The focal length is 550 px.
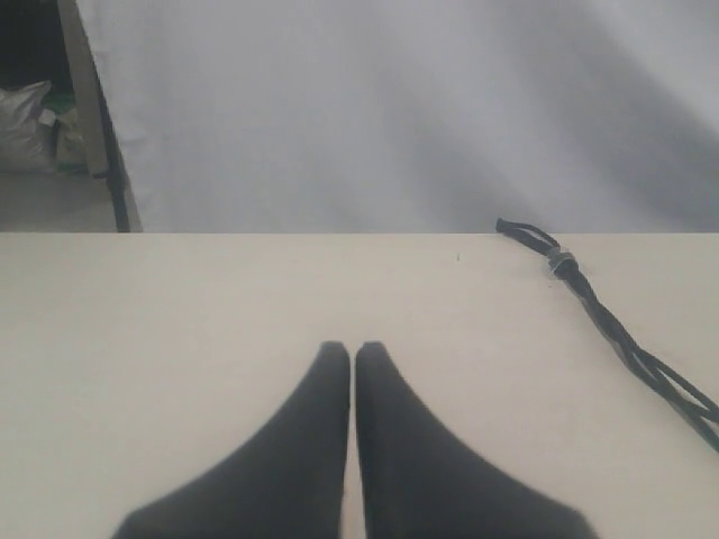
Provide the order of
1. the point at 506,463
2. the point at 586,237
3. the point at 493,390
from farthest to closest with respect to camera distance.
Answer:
the point at 586,237 → the point at 493,390 → the point at 506,463

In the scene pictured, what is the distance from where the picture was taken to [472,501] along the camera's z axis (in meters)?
0.059

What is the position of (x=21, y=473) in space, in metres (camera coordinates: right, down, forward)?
(-0.208, 0.142, 0.345)

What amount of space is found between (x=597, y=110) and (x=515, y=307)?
0.375 m

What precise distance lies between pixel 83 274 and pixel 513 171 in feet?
1.858

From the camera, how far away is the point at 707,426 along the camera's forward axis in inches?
15.59

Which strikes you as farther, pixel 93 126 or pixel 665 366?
pixel 93 126

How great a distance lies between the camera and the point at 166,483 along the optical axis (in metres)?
0.339

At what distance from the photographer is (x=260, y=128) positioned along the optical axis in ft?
2.438

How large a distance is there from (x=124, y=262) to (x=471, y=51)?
1.655 ft

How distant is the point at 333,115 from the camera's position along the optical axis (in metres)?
0.745

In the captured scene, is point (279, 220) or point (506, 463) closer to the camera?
point (506, 463)

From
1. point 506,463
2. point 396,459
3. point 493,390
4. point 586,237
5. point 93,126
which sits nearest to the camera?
point 396,459

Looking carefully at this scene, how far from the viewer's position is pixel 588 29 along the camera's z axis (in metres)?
0.733

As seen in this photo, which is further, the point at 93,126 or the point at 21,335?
the point at 93,126

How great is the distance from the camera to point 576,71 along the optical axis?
749mm

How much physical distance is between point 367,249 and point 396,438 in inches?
22.63

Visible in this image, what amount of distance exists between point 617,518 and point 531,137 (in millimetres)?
553

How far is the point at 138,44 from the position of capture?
69.8cm

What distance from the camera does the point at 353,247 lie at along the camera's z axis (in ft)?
2.153

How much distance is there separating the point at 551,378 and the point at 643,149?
48.9cm

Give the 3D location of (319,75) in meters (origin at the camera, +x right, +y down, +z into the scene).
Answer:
(-0.050, -0.221, 0.726)

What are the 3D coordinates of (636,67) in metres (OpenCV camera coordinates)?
(0.374, -0.237, 0.749)
